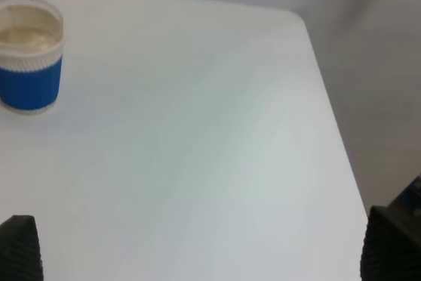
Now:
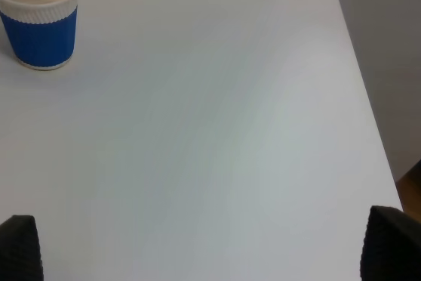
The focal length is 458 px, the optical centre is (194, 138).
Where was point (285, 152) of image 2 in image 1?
[262, 193]
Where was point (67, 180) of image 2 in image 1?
[50, 223]
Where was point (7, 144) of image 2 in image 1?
out of view
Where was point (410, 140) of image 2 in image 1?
[386, 176]
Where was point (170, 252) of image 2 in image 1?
out of view
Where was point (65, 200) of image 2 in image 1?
[47, 243]
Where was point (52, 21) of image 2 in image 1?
[38, 69]
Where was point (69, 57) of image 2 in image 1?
[54, 100]
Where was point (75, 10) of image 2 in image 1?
[60, 59]
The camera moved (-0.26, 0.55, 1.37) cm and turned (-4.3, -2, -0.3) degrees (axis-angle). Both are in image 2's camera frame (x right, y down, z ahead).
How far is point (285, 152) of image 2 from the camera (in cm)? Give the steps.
Same point in image 1: (262, 193)
Lens distortion: small
Without the rotation = (262, 193) rotated by (4.3, 2, 0.3) degrees = (278, 159)
Parallax in x = 278 - 285 = -7 px, too small to triangulate
Estimated depth ≈ 36.0 cm
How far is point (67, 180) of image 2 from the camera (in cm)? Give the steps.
Same point in image 1: (50, 223)
Lens distortion: small
Without the rotation = (50, 223) rotated by (4.3, 2, 0.3) degrees = (69, 186)
Parallax in y = 186 - 180 = 6 px, too small to triangulate
Estimated depth ≈ 31.0 cm
